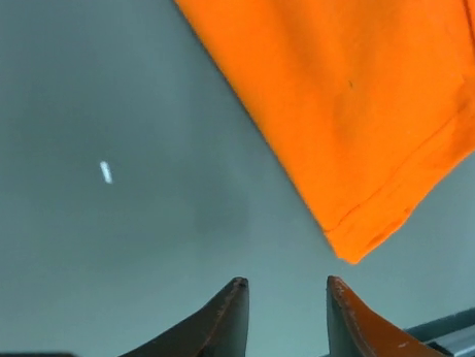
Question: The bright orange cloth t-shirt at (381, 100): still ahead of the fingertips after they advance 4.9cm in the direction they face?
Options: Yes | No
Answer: Yes

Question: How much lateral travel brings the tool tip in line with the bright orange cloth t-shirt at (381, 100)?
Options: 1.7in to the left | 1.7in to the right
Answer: 1.7in to the right

